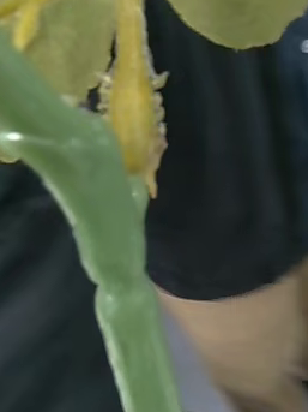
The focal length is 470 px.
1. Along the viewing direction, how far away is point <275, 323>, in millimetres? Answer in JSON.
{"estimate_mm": 627}
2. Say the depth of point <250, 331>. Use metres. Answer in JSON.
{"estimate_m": 0.61}
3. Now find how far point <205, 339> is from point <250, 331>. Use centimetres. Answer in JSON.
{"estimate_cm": 6}
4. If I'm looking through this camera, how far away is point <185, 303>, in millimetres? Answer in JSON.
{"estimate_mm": 569}
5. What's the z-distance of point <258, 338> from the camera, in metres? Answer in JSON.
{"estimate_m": 0.63}
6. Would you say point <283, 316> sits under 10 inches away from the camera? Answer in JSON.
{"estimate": false}
